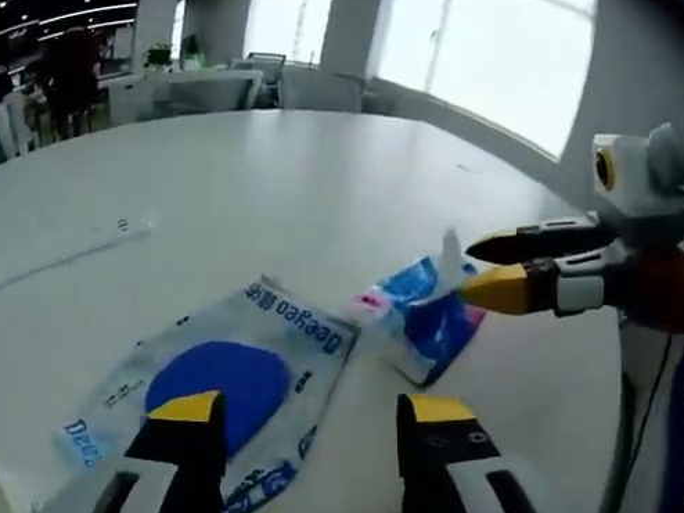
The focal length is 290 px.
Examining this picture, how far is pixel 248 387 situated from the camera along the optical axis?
0.17 metres

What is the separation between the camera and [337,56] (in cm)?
226.3

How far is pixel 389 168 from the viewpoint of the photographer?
1.731 feet

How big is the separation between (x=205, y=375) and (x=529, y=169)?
1.96 meters

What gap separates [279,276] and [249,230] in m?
0.08

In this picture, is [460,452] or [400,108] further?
[400,108]

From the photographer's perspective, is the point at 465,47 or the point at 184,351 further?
the point at 465,47

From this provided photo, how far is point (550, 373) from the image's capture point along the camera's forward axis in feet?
0.76

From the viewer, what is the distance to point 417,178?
520mm

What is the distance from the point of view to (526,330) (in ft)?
0.90

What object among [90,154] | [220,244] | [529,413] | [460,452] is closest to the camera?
[460,452]

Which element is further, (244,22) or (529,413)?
(244,22)

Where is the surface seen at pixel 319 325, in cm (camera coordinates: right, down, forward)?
(-1.8, 5.5, 23.0)

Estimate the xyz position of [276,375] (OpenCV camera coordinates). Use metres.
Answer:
(-0.045, 0.081, 0.187)

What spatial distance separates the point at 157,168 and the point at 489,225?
0.56 meters

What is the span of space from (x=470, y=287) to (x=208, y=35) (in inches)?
216.81

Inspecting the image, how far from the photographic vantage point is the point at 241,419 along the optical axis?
155mm

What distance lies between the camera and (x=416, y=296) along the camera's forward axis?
279 millimetres

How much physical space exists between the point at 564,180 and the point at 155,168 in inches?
76.14

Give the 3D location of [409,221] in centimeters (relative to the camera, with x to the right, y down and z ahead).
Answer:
(9.2, -4.8, 39.3)

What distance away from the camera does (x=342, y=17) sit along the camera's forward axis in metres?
2.03

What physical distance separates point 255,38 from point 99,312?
4.20 metres

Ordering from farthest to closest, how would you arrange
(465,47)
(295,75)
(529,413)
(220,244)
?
(465,47) → (295,75) → (220,244) → (529,413)
